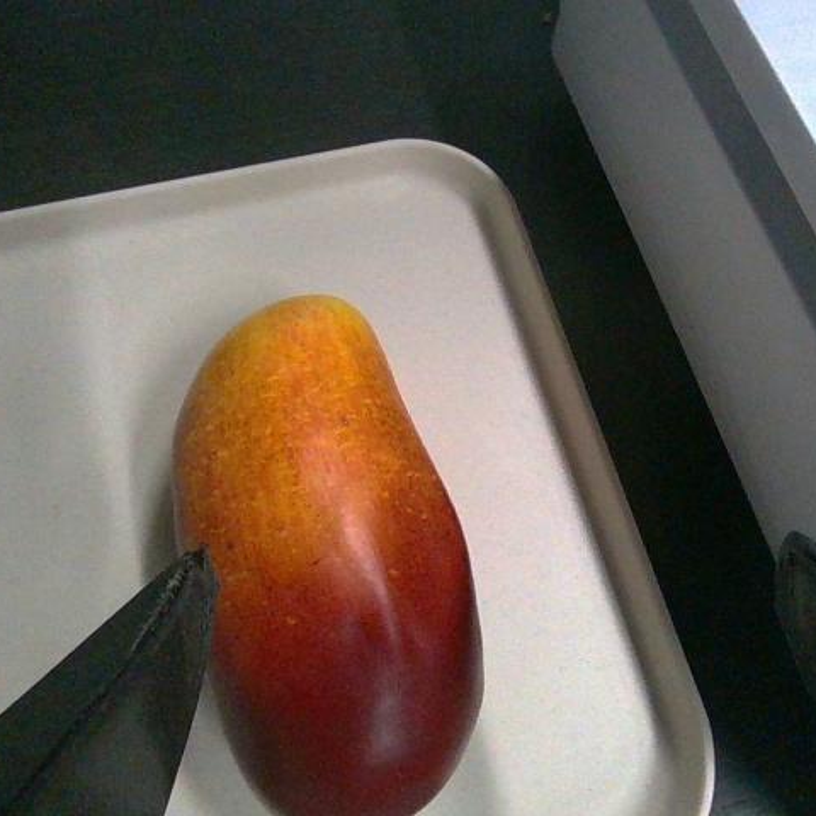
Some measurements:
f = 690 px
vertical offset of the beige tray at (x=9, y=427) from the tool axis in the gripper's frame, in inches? 1.2 inches down
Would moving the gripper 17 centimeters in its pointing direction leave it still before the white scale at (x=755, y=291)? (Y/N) N
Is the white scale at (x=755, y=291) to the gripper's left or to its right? right
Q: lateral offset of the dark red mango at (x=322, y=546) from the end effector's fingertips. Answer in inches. 1.1 inches to the left
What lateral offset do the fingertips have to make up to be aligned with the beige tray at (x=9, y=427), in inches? 5.1 inches to the left
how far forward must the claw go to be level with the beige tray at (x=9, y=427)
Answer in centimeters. 9.3 centimeters
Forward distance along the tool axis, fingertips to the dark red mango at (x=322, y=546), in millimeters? 23 millimeters
